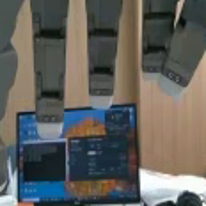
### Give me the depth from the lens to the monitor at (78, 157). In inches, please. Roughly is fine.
42

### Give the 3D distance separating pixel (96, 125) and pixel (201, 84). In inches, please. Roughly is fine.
78

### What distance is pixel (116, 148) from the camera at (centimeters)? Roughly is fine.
106

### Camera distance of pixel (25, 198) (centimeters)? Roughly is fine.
106

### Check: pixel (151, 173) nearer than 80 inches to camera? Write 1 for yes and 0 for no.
1

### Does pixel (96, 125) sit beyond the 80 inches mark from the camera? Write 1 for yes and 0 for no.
0

